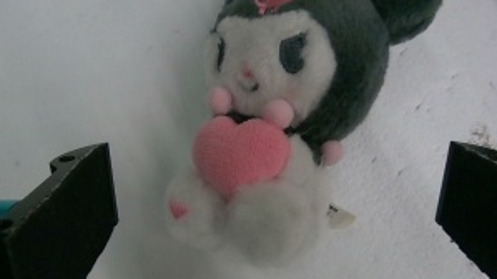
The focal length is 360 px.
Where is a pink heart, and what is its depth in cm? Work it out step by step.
Pixel: (241, 151)
Opposite edges: (196, 168), (280, 131)
Apparent span = √((280 − 196)² + (168 − 131)²) = 92 px
Actual span ≈ 2.7 cm
Distance from the camera = focal length × actual span ÷ apparent span = 360 × 2.7 ÷ 92 = 10.6 cm
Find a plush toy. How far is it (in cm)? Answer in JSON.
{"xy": [319, 10], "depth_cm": 10.7}
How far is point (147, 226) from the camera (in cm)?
14.4
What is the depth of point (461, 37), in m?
0.182
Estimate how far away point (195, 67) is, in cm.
16.0
